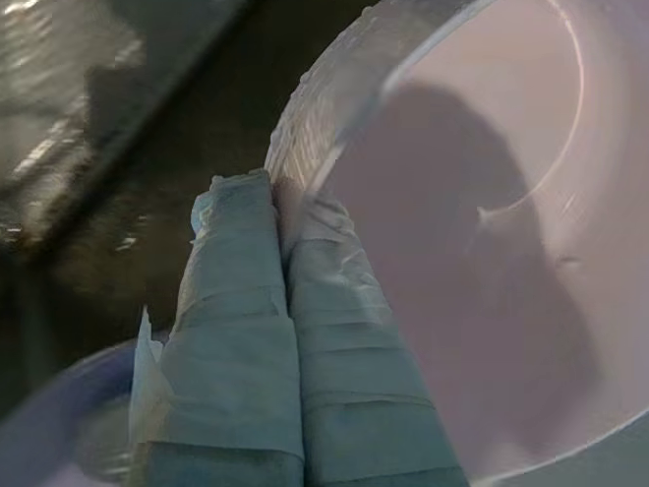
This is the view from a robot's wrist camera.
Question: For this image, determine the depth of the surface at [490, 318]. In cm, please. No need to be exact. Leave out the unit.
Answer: 21

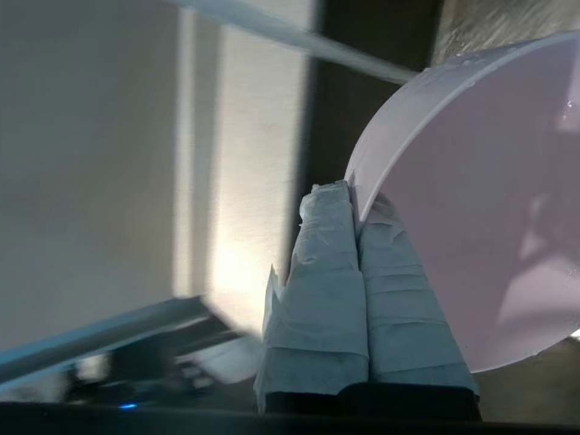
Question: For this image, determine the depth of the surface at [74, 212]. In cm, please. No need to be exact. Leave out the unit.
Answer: 46

